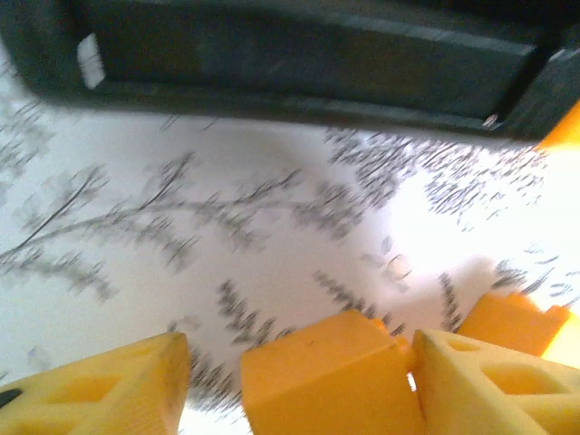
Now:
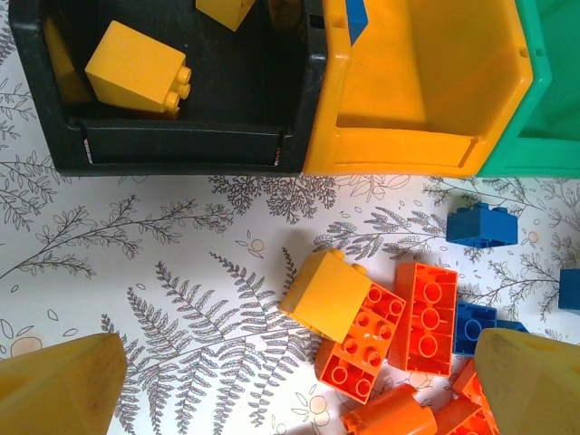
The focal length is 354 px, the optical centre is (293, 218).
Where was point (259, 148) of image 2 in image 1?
[475, 79]
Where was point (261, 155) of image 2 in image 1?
[469, 98]
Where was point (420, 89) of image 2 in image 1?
out of view
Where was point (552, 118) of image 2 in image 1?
out of view
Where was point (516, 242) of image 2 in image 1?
out of view
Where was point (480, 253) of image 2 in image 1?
out of view
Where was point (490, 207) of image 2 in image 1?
out of view
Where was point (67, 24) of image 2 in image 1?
out of view
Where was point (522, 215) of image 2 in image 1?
out of view
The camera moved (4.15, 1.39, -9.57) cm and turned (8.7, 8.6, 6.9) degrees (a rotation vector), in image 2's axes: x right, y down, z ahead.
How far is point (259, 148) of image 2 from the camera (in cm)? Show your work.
Match in image 1: (475, 79)
Lens distortion: small
With the camera's turn undone = (475, 79) rotated by (-8.7, -8.6, -6.9) degrees = (393, 129)
Shift in x = 393 - 259 = 134 px
Pixels from centre = 393 - 293 = 100 px
Depth = (focal length · move right - pixels from centre · move ahead) / shift = (354 · 4.15 - 100 · (-9.57)) / 134 = (1469.1 - (-957)) / 134 = 2426.1 / 134 = 18.1 cm
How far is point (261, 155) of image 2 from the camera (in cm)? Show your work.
Match in image 1: (469, 98)
Lens distortion: small
With the camera's turn undone = (469, 98) rotated by (-8.7, -8.6, -6.9) degrees = (391, 145)
Shift in x = 391 - 261 = 130 px
Pixels from centre = 391 - 293 = 98 px
Depth = (focal length · move right - pixels from centre · move ahead) / shift = (354 · 4.15 - 98 · (-9.57)) / 130 = (1469.1 - (-937.86)) / 130 = 2406.96 / 130 = 18.5 cm
